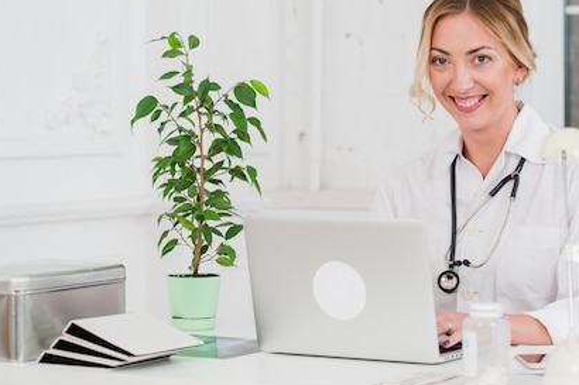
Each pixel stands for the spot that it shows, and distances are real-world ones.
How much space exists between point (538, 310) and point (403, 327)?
301 millimetres

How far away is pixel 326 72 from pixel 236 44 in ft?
1.00

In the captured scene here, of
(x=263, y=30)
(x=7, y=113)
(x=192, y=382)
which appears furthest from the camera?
(x=263, y=30)

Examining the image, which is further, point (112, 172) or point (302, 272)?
point (112, 172)

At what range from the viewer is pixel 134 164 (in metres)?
3.62

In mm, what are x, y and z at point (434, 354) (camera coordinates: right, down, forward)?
(229, 257, 2164)

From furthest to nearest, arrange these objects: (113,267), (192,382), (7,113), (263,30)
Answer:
(263,30), (7,113), (113,267), (192,382)

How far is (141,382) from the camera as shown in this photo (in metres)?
2.15

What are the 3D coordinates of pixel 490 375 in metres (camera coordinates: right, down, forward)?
(0.29, 0.26, 1.96)

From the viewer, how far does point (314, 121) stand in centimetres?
400

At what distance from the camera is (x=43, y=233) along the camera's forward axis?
3.33 meters

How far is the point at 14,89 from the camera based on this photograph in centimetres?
325

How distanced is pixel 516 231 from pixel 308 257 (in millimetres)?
522

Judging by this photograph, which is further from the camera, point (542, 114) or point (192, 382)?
point (542, 114)

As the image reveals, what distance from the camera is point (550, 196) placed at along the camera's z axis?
2.55m

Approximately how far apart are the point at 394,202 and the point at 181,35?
112cm

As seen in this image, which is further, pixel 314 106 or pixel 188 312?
pixel 314 106

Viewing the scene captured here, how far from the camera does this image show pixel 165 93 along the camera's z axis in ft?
11.9

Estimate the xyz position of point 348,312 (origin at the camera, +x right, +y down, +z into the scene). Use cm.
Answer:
(9, 19, 220)

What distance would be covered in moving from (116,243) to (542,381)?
6.08 feet

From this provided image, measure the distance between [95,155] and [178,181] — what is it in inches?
29.8

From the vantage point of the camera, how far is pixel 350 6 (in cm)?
398

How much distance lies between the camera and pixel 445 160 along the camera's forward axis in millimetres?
2731
